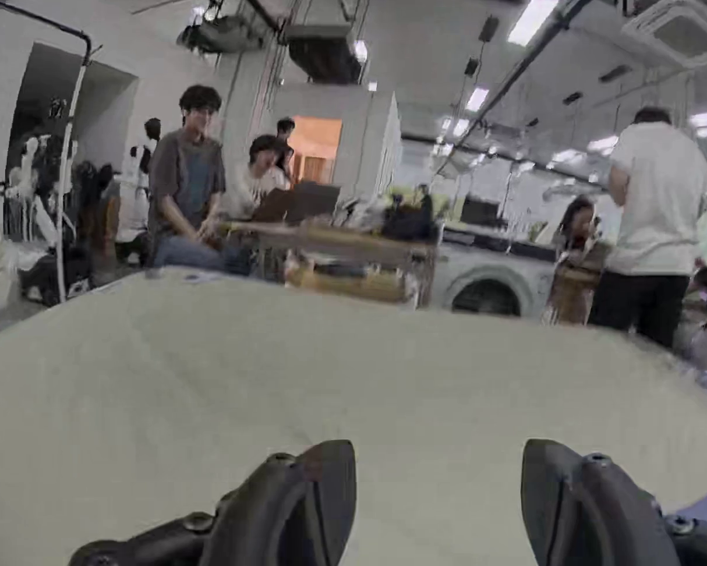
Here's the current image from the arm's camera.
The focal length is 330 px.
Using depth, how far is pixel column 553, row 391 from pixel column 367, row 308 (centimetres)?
61.8 cm

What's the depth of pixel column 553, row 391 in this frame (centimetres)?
58.7 cm

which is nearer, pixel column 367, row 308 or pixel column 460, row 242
Pixel column 367, row 308

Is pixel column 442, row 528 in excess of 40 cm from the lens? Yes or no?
No

